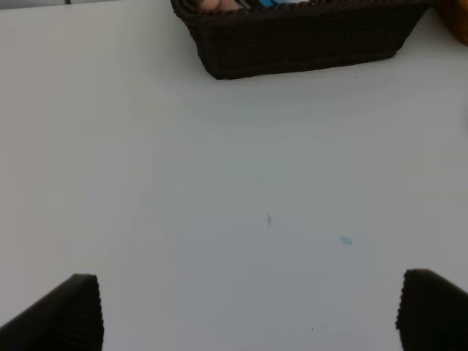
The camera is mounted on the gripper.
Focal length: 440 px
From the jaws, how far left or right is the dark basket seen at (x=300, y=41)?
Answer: right by 6 cm
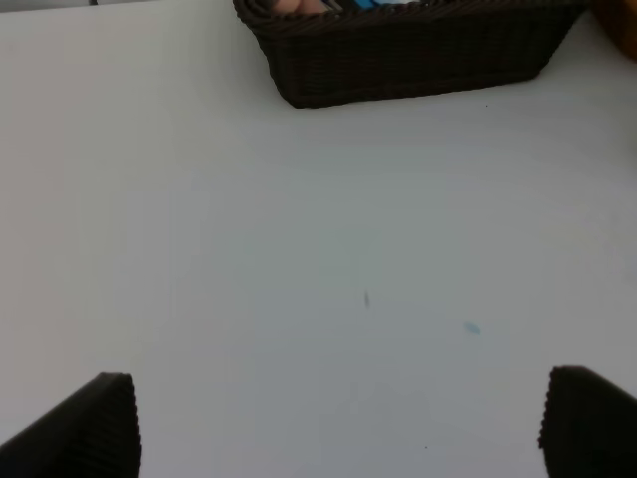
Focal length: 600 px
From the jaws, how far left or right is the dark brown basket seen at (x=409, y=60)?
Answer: right by 6 cm
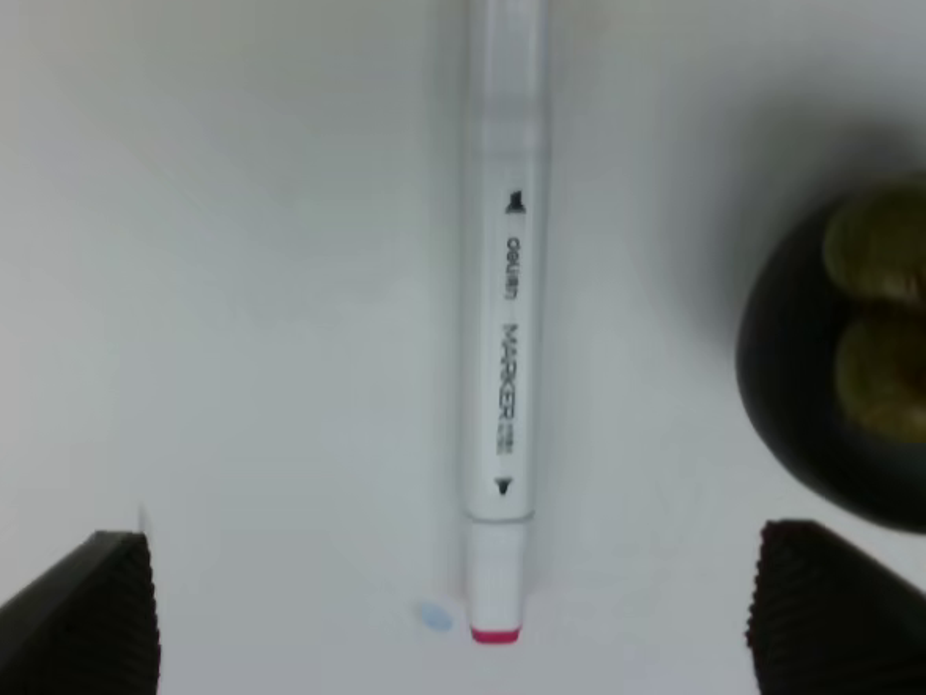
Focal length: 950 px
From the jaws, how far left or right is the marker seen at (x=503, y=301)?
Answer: right by 1 cm
